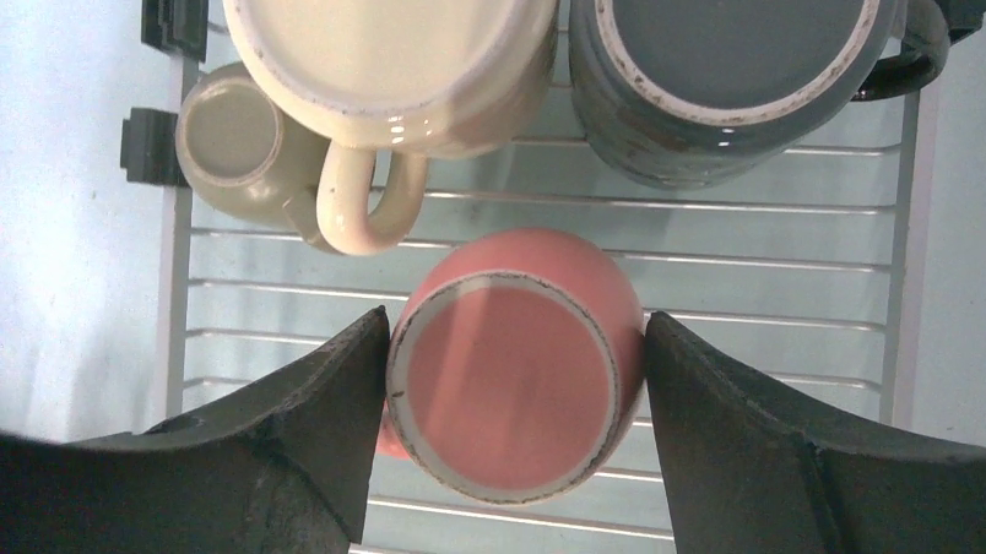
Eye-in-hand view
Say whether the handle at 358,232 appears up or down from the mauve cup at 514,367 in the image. up
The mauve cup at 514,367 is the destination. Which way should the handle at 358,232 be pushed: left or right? right
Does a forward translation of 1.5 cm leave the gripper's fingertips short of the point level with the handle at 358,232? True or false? true
